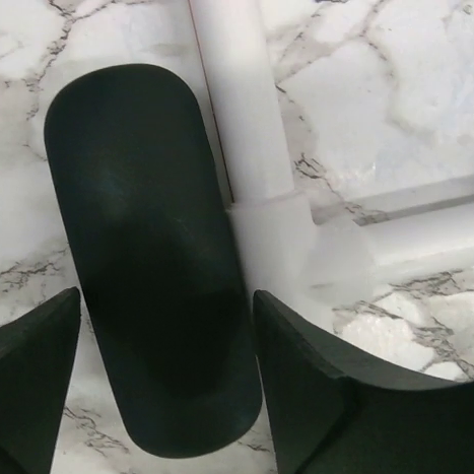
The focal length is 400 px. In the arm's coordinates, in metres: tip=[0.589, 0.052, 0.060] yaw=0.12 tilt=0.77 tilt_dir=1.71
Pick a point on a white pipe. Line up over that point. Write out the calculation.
White pipe: pixel (231, 40)
Where the gripper would land: (166, 298)
Offset right in the picture: about 0.023 m
Offset up in the picture: about 0.094 m
Picture right, in the arm's axes = (cos(yaw), sin(yaw)) = (cos(0.12), sin(0.12)) = (0.993, 0.120)
Picture up, in the arm's axes = (-sin(yaw), cos(yaw)) = (-0.120, 0.993)
Move = offset right * picture right + offset up * picture up = 0.023 * (0.993, 0.120) + 0.094 * (-0.120, 0.993) = (0.012, 0.096) m
New position = tip + move = (0.589, 0.052) + (0.012, 0.096) = (0.601, 0.148) m
Length of the move = sqrt(0.012^2 + 0.096^2) = 0.097 m
Lined up to begin with (within 0.02 m)? 0.097 >= 0.02, so no
